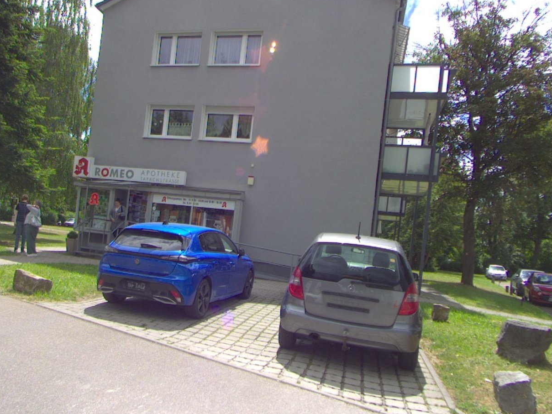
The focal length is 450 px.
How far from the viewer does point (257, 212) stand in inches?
647

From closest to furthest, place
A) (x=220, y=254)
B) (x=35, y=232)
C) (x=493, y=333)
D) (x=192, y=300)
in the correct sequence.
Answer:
(x=192, y=300) → (x=220, y=254) → (x=493, y=333) → (x=35, y=232)

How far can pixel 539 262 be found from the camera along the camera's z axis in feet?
244

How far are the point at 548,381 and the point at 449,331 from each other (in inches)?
108

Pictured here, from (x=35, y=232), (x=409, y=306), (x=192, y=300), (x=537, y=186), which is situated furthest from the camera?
(x=537, y=186)

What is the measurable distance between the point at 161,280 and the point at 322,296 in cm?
246

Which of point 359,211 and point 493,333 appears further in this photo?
point 359,211

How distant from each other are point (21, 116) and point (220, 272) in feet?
41.7

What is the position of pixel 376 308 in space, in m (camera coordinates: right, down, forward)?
(1.18, 1.17, 5.47)

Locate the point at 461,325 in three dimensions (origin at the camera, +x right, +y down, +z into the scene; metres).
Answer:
(3.71, 2.31, 9.40)

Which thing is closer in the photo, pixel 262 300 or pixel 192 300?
pixel 192 300

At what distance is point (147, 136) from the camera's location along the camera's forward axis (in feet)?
58.4

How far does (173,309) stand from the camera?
753cm

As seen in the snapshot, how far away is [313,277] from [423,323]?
1355mm

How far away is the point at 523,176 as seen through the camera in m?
25.5

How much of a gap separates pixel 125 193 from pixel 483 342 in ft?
46.7

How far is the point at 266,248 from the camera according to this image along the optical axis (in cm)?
1429

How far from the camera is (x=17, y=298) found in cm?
670

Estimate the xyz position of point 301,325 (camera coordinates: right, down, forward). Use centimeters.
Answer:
(31, 141, 554)

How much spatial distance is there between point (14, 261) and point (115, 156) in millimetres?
7319

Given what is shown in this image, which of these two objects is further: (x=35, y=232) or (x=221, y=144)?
(x=221, y=144)

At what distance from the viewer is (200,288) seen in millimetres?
6938

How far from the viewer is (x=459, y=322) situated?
9.79 m
